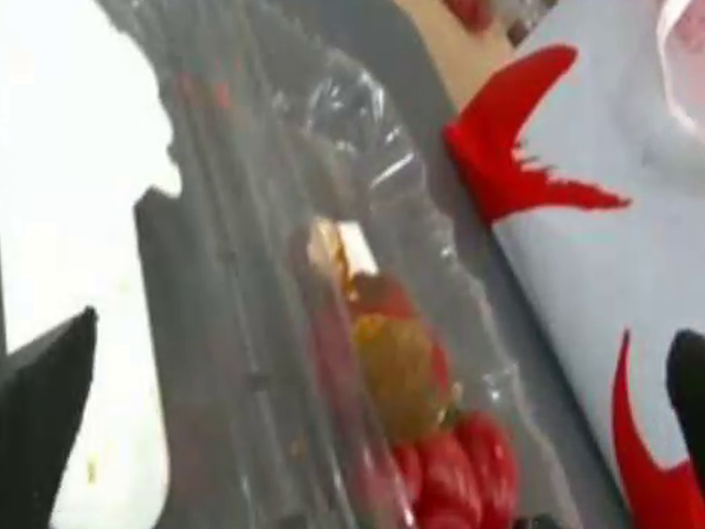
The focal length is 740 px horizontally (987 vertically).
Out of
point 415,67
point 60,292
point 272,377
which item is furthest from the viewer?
point 415,67

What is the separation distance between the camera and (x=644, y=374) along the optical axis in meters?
0.36

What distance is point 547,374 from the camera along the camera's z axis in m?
0.40

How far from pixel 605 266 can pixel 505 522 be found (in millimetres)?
171

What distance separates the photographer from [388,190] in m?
0.35

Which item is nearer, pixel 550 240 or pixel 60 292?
pixel 60 292

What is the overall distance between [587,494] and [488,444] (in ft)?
0.46

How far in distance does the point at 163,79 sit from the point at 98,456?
12.2 cm

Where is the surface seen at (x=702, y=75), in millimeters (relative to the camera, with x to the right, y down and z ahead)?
(157, -63, 346)

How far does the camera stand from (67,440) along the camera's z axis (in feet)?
0.36

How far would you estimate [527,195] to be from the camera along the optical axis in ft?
1.39

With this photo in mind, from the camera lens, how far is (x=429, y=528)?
0.665ft

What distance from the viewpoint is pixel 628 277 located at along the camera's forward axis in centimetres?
36.5

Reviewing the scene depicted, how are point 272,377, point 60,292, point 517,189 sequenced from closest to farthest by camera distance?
1. point 60,292
2. point 272,377
3. point 517,189

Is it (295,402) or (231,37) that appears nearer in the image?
(295,402)

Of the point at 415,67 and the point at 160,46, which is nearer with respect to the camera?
the point at 160,46

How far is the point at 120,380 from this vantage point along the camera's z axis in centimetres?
17.0

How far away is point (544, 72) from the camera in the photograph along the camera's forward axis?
17.03 inches

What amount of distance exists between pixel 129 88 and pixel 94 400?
0.08 m

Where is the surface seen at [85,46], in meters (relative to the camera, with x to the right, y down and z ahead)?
(-0.077, -0.047, 0.215)

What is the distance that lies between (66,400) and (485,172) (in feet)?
1.20

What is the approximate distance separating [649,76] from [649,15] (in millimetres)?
24

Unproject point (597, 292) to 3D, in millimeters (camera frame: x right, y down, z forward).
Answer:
(124, 12, 380)
